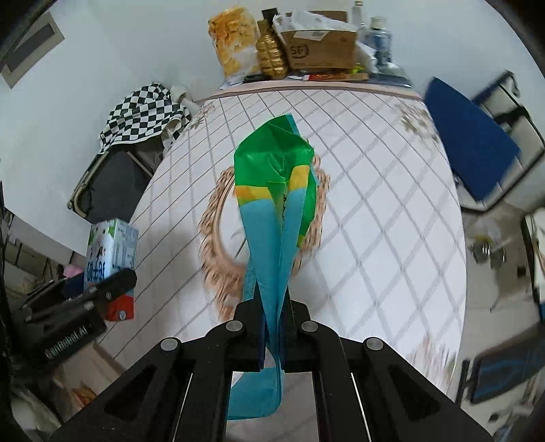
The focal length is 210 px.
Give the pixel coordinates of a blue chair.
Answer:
(470, 153)

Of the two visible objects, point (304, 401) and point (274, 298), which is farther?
point (304, 401)

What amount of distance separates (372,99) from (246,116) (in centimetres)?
34.6

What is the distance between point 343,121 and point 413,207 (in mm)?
251

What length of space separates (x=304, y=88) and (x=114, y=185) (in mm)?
956

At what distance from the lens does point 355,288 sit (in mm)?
270

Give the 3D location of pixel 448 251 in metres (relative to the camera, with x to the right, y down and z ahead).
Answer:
(0.286, 0.031, 0.247)

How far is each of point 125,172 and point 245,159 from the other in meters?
1.086

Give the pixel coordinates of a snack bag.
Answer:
[233, 41]

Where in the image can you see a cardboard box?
(320, 48)

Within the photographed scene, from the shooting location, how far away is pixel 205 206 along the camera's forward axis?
1.300 feet

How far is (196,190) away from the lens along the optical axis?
1.388 feet

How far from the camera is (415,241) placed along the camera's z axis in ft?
0.888

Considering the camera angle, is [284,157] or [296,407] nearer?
[284,157]

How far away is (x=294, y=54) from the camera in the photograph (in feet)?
1.494

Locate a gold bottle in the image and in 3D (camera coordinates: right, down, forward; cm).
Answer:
(271, 51), at (0.4, -55.5, 46.8)

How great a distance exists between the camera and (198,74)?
79.2 centimetres

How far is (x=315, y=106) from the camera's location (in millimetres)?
455

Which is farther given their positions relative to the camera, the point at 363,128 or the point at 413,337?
the point at 363,128

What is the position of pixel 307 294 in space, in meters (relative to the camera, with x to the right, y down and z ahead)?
(0.052, 0.088, 0.284)

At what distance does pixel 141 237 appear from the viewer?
1.345ft
